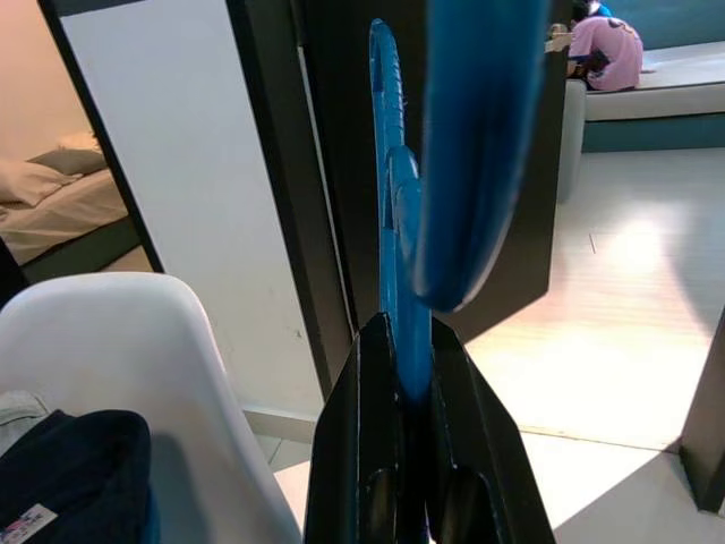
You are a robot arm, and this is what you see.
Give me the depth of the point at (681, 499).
93.7 cm

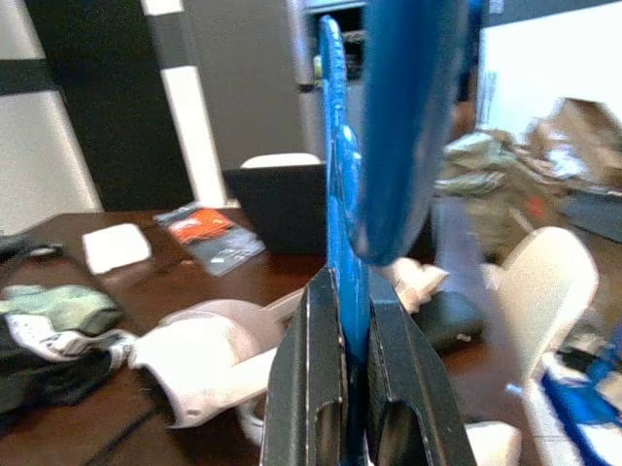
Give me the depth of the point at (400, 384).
6.7 cm

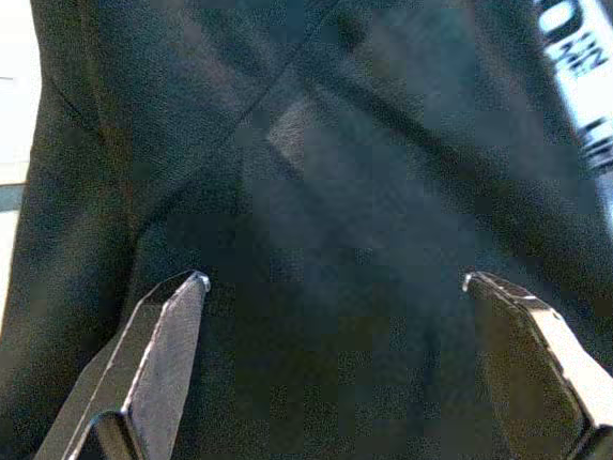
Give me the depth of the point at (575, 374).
7.1 cm

